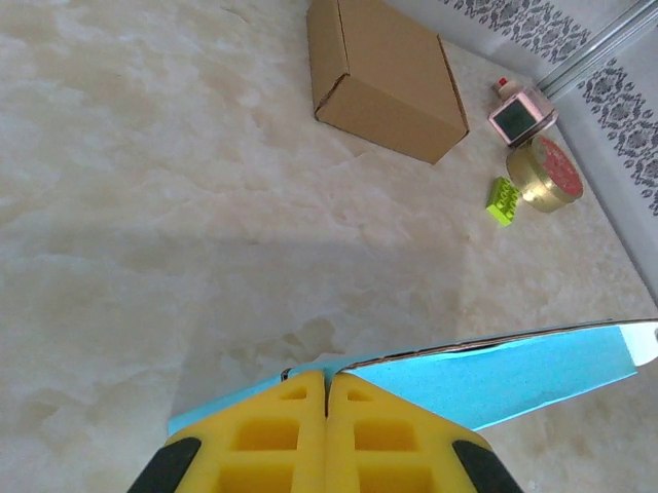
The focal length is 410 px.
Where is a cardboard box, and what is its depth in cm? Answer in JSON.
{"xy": [385, 87], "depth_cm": 35.1}
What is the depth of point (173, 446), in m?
0.06
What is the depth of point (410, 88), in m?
0.37
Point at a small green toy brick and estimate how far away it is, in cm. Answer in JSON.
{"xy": [504, 195], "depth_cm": 46.3}
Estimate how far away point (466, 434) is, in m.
0.07
